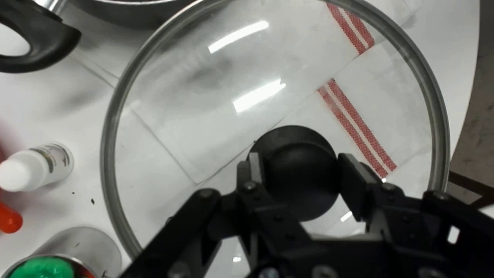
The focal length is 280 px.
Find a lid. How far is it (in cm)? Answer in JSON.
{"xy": [251, 66], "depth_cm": 32.7}
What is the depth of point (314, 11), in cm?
32.8
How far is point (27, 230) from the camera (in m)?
0.316
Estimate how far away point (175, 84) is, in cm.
32.0
